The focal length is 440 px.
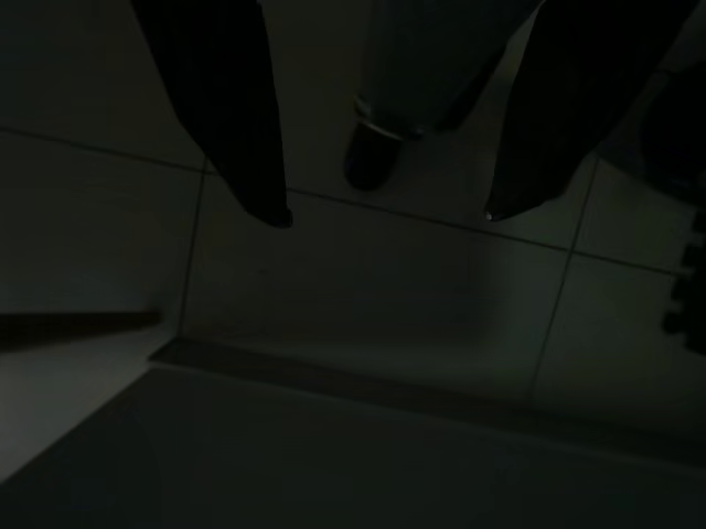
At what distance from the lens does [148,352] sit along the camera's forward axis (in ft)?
2.335

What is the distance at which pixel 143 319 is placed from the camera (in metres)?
0.676

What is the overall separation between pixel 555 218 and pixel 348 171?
33.3cm

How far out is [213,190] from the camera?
2.225 feet

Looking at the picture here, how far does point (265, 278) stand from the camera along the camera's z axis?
2.306 ft

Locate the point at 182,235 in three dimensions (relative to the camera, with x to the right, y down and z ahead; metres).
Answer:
(-0.269, -0.058, 0.688)

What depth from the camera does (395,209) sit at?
682mm

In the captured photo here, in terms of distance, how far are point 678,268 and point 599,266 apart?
0.125m

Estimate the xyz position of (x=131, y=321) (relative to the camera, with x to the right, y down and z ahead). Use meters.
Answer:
(-0.324, 0.072, 0.636)

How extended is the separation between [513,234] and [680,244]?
26.9cm

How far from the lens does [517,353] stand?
0.723m

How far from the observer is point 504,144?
0.099 m

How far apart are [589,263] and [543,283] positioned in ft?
0.260

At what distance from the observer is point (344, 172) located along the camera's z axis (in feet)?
2.172

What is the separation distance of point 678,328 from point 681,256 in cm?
11.7

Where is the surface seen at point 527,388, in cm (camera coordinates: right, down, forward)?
(29.3, 19.6, 73.2)

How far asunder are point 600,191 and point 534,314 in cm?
21.7

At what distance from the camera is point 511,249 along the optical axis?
0.691 metres
